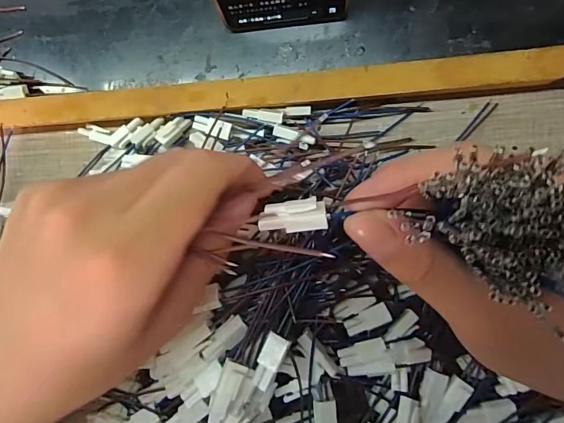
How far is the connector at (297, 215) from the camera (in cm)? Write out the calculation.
Edge pixels: (257, 222), (327, 213)
True span ≈ 2.6 cm
Span in the image = √((327 - 257)² + (222 - 213)²) = 71 px
Focal length ≈ 410 px
Depth = focal length × true span / span in the image = 410 × 2.6 / 71 = 15.0 cm
